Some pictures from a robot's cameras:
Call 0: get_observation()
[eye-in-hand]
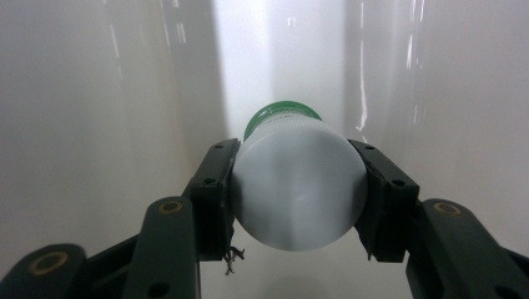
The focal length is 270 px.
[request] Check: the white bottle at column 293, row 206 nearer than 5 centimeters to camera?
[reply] no
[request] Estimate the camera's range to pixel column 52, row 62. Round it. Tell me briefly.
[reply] 17 centimeters from the camera.
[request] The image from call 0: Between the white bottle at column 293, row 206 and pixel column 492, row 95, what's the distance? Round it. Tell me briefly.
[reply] I get 18 centimeters.
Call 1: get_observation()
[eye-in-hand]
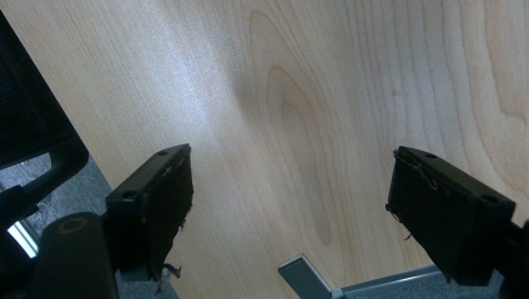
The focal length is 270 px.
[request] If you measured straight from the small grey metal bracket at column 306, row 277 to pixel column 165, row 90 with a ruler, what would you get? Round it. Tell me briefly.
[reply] ~16 centimeters
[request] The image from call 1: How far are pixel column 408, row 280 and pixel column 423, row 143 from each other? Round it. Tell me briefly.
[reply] roughly 11 centimeters
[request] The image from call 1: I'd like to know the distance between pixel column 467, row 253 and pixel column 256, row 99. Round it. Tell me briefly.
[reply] Roughly 12 centimeters.
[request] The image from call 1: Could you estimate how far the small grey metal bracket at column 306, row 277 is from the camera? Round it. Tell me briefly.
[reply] Estimated at 20 centimeters.
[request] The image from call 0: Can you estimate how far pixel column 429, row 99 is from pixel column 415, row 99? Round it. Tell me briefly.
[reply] My estimate is 1 centimeter.
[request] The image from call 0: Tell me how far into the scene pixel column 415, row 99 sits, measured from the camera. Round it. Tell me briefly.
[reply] Pixel column 415, row 99 sits about 18 centimeters away.
